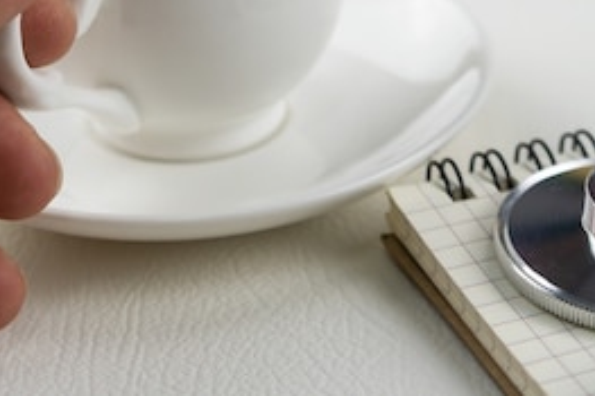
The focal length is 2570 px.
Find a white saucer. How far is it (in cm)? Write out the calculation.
Location: (317, 143)
Endpoints: (32, 225), (480, 44)
Apparent size = √((480 − 32)² + (225 − 44)²) = 483 px
Real size ≈ 9.6 cm
Depth = focal length × real size ÷ apparent size = 2570 × 9.6 ÷ 483 = 51.1 cm
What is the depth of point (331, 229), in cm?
49.6
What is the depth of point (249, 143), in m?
0.513
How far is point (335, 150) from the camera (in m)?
0.511
